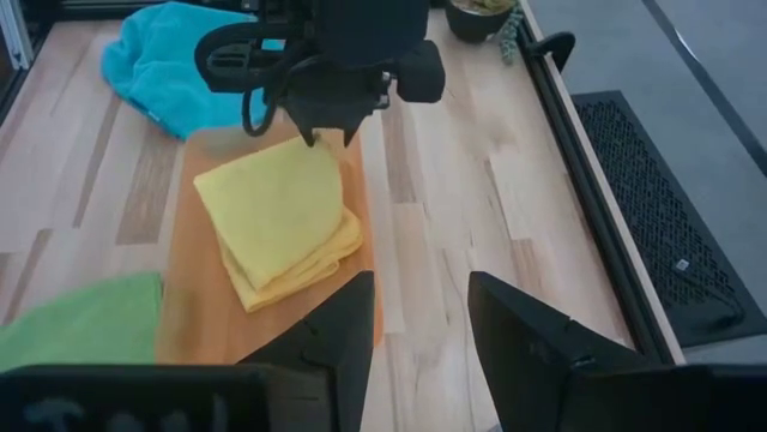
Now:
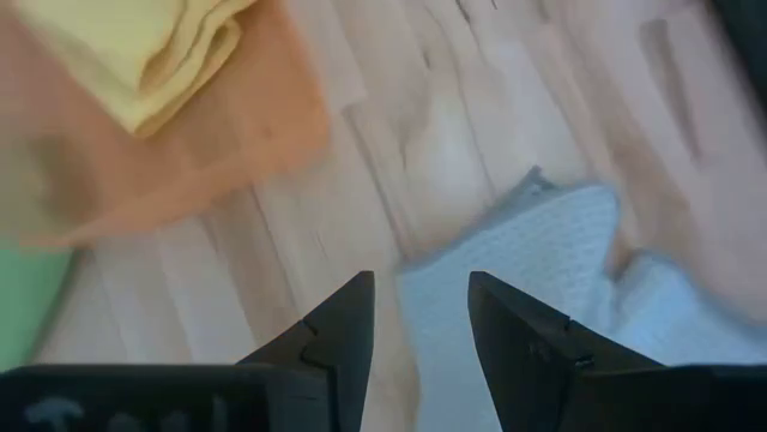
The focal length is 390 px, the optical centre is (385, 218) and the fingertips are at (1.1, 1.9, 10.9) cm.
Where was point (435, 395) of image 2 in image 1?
out of view
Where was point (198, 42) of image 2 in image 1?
[310, 269]
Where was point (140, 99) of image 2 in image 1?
[258, 293]
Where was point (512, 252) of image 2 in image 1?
out of view
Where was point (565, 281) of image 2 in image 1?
out of view
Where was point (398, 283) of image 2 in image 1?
out of view
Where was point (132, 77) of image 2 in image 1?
[258, 284]
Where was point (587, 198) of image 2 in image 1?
out of view
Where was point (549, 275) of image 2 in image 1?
out of view
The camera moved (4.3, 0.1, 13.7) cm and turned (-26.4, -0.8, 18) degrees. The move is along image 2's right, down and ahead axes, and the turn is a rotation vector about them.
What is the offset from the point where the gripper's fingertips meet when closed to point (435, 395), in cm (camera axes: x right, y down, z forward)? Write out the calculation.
Match in image 1: out of view, so can't triangulate
Depth ≈ 22.6 cm
Right of the camera = (x - centre x) × depth / focal length = (435 - 385) × 22.6 / 390 = 2.9 cm
Down from the camera = (y - centre y) × depth / focal length = (395 - 218) × 22.6 / 390 = 10.3 cm
From the fingertips = (right, down, depth) - fingertips = (2.9, 10.3, 22.6) - (1.1, 1.9, 10.9) = (1.8, 8.4, 11.7) cm
Between the fingers? no
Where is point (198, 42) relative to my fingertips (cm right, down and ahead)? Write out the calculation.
Match in image 1: (310, 269)
Lens distortion: small
Corrected for the turn = (310, 269) rotated by (26.4, 0.8, -18) degrees = (304, 109)
Shift in x = 304 - 198 = 106 px
Pixels from centre = 304 - 385 = -81 px
Depth = (focal length × move right - pixels from centre × move ahead) / shift = (390 × 4.3 - (-81) × 13.7) / 106 = (1677 - (-1109.7)) / 106 = 2786.7 / 106 = 26.3 cm
Right of the camera ≈ -12.8 cm
Down from the camera ≈ -12.0 cm
From the fingertips = (right, down, depth) - fingertips = (-12.8, -12.0, 26.3) - (1.1, 1.9, 10.9) = (-13.9, -13.9, 15.4) cm
Between the fingers? no
